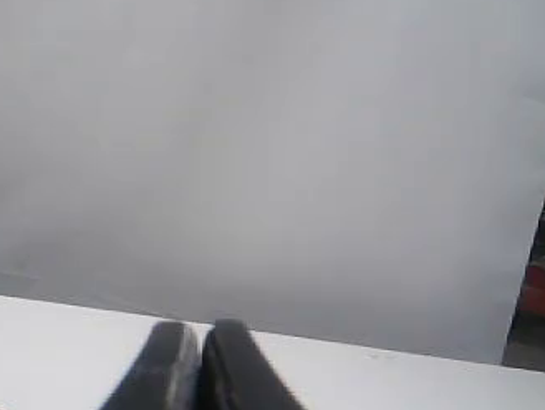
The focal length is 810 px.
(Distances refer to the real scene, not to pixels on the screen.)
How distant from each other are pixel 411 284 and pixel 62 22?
42.9cm

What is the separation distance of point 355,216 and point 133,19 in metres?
0.29

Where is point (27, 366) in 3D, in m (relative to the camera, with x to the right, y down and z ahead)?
(-0.187, 0.123, 0.611)

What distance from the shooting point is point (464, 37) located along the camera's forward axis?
76.0 centimetres

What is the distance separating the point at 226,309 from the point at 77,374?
0.845 feet

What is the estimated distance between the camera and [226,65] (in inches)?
30.85

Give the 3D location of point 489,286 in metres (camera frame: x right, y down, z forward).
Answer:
(0.207, 0.078, 0.817)

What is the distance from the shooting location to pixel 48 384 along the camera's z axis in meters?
0.59

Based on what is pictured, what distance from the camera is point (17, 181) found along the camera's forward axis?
0.83m

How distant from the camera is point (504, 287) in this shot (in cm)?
81.6

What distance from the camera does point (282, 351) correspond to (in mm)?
709

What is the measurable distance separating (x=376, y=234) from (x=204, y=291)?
18.5 centimetres

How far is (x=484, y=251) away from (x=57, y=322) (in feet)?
1.34

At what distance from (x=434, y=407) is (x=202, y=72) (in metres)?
0.37

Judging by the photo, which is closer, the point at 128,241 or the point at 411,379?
the point at 411,379

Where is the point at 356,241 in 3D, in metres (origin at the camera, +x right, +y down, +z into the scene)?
(0.082, 0.036, 0.817)

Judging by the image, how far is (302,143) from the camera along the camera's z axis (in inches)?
31.39

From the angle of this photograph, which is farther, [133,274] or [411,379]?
[133,274]

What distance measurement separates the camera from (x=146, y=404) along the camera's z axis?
91 millimetres

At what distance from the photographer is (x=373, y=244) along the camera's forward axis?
0.82 meters
